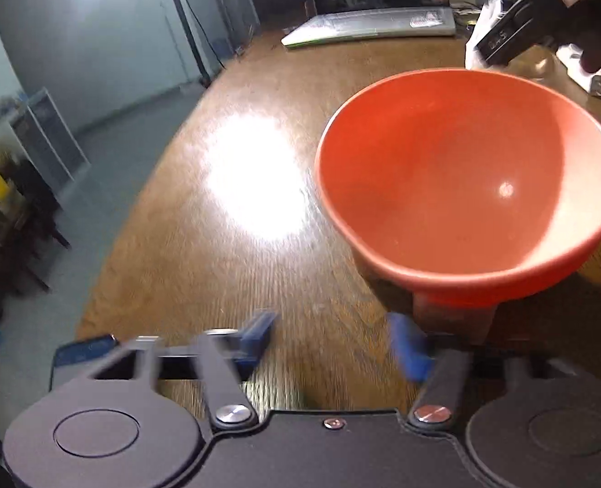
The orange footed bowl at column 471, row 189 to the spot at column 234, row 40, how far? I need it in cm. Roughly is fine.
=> 362 centimeters
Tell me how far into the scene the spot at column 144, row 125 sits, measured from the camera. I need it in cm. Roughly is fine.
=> 260 centimeters
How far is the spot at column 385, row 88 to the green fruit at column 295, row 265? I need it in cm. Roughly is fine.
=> can't see any green fruit
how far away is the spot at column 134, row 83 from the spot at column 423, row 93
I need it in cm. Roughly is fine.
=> 345 centimeters
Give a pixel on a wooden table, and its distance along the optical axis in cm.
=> column 234, row 261, 23 centimeters
